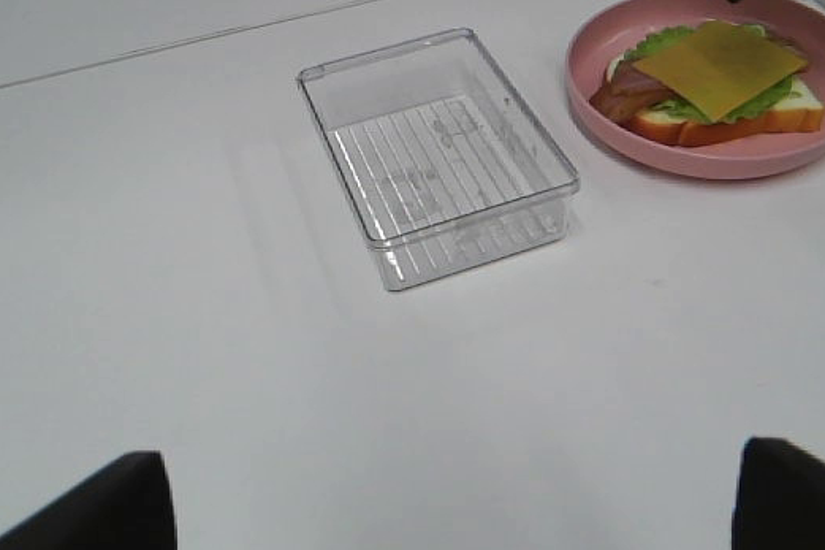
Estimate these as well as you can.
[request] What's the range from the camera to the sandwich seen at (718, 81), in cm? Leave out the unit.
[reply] 53.6
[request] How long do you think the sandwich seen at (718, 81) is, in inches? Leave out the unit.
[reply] 5.7
